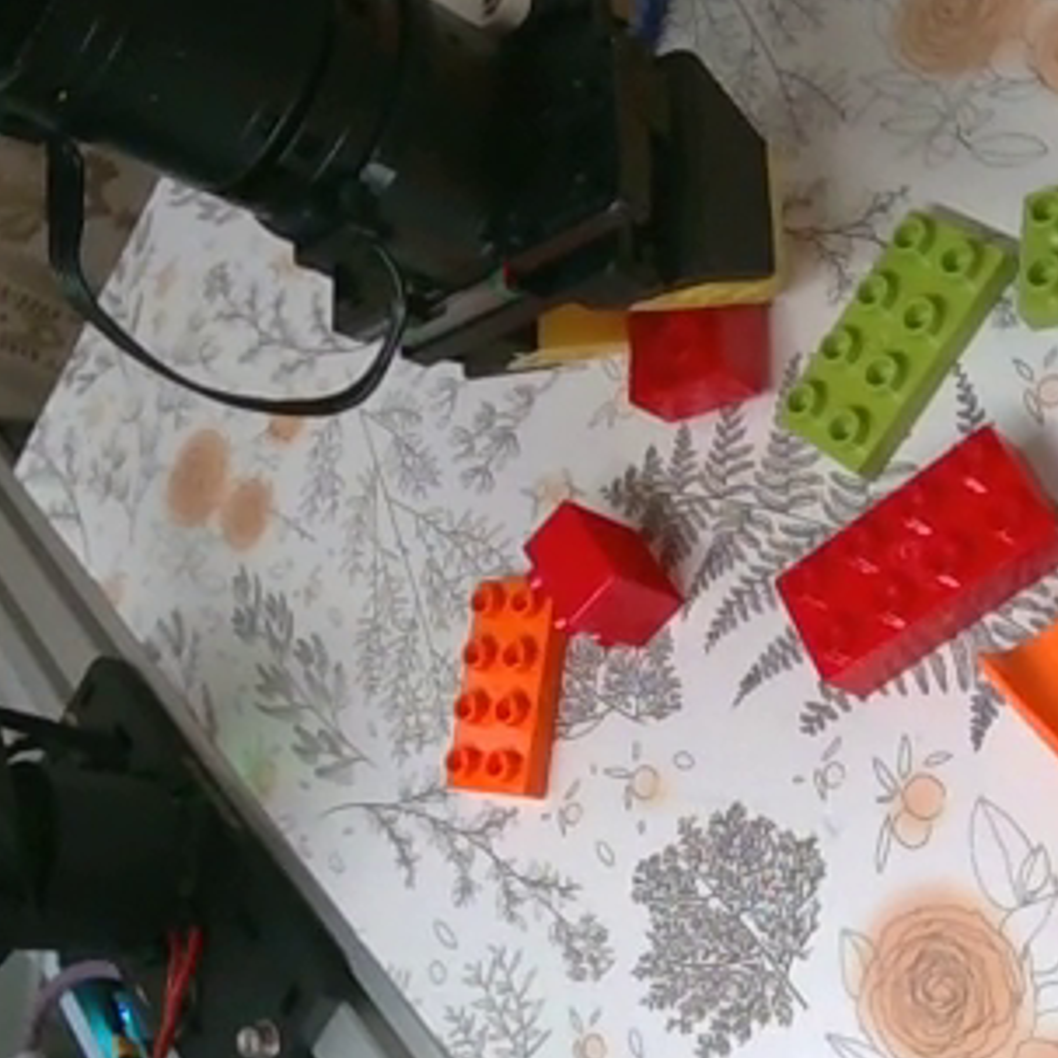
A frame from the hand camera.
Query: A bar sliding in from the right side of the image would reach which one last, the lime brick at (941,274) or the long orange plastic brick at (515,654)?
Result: the long orange plastic brick
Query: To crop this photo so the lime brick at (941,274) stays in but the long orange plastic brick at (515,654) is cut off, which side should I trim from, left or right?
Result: left
